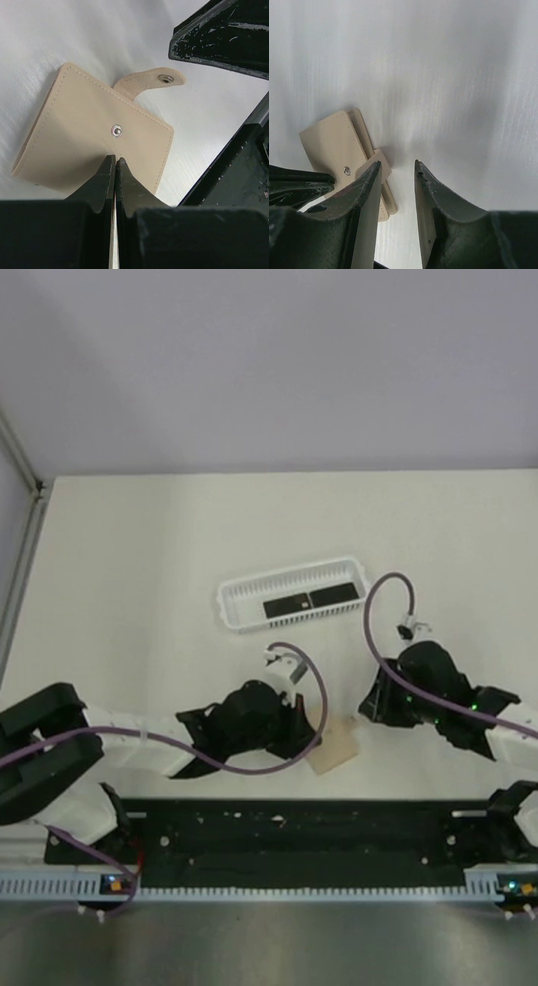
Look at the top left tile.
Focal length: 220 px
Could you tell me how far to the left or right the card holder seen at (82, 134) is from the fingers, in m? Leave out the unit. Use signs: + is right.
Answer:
-0.02
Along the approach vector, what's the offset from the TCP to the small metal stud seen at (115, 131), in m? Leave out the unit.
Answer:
0.02
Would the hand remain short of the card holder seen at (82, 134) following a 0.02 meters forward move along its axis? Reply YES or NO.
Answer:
NO
